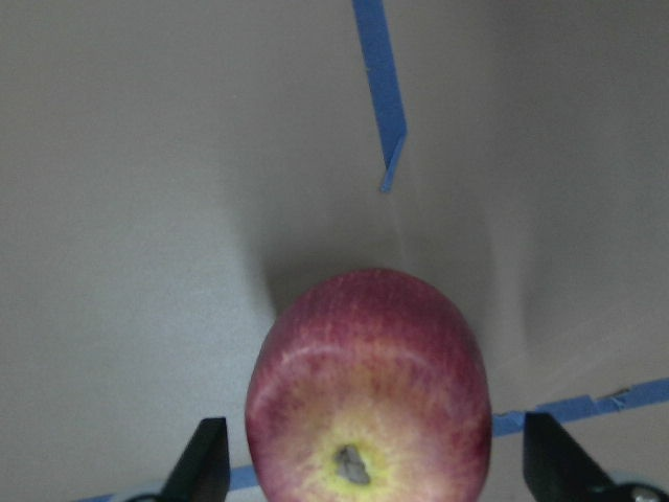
### What's the left-right and up-down distance between where the gripper is pointing and the red apple (meters)?
left 0.004 m; up 0.024 m

